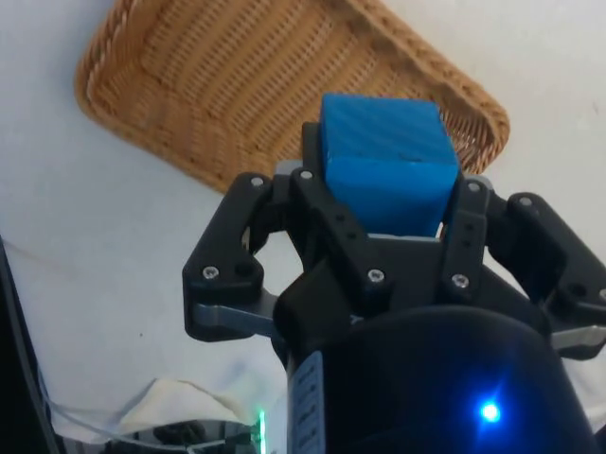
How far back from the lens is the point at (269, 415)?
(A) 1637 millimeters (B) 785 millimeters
(B)
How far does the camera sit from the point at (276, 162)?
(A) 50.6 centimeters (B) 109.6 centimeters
(A)
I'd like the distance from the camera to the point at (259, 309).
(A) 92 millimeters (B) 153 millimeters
(B)
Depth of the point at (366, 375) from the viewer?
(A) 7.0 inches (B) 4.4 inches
(B)
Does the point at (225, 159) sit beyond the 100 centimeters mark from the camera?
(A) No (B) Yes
(A)
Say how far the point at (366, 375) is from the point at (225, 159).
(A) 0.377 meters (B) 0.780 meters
(A)
